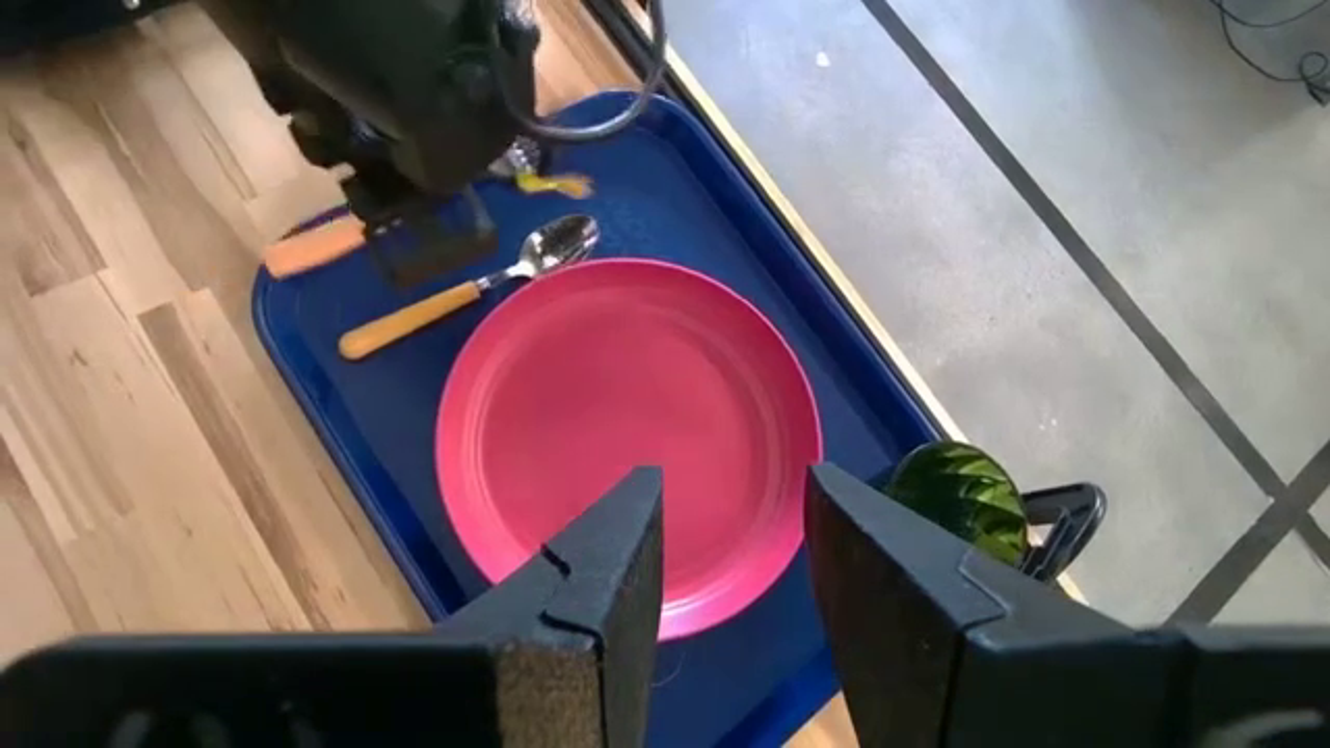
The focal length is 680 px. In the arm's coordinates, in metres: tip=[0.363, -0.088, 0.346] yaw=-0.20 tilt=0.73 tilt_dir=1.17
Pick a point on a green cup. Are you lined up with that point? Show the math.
Green cup: pixel (956, 499)
Where the gripper would land if it went straight down: (594, 590)
Error right in the picture: about 0.204 m
Error up in the picture: about 0.051 m
Picture right, in the arm's axes = (cos(yaw), sin(yaw)) = (cos(-0.20), sin(-0.20)) = (0.980, -0.199)
Picture up, in the arm's axes = (-sin(yaw), cos(yaw)) = (0.199, 0.980)
Move = error right * picture right + error up * picture up = 0.204 * (0.980, -0.199) + 0.051 * (0.199, 0.980) = (0.210, 0.009) m
Goal = tip + move = (0.363, -0.088) + (0.210, 0.009) = (0.573, -0.079) m
Length of the move = sqrt(0.210^2 + 0.009^2) = 0.210 m
Lined up (within 0.02 m)? 0.210 >= 0.02, so no
